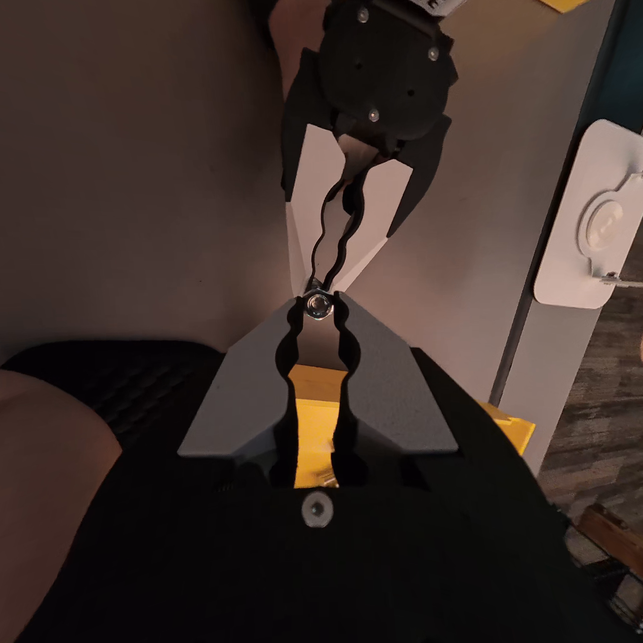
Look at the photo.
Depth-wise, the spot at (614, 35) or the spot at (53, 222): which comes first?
The spot at (53, 222).
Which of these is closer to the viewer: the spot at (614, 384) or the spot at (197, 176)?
The spot at (197, 176).
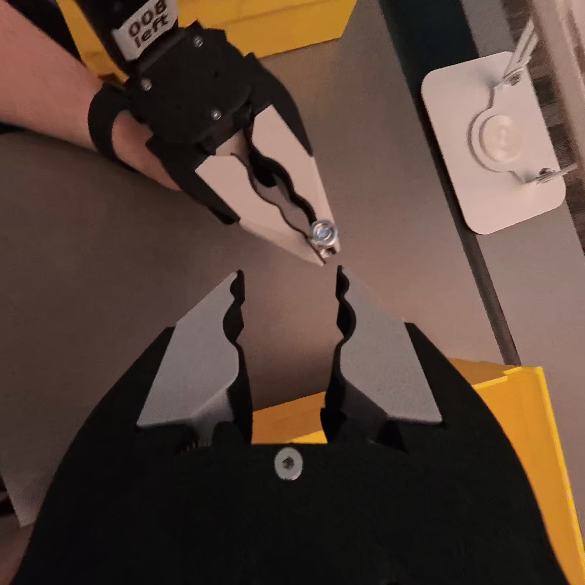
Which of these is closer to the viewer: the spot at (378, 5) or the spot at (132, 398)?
The spot at (132, 398).
